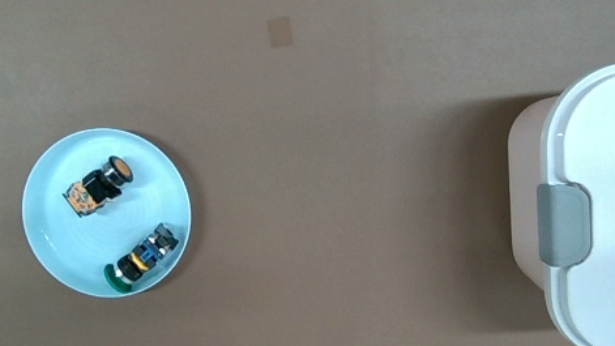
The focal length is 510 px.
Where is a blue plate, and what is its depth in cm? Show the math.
Location: (72, 246)
Endpoints: (22, 213), (191, 213)
Span in pixels = 191 - 22 = 169 px
Real span ≈ 18.6 cm
Depth = focal length * real span / span in pixels = 510 * 18.6 / 169 = 56.1 cm
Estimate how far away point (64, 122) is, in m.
0.554
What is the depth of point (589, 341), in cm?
39.2
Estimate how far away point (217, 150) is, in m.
0.547
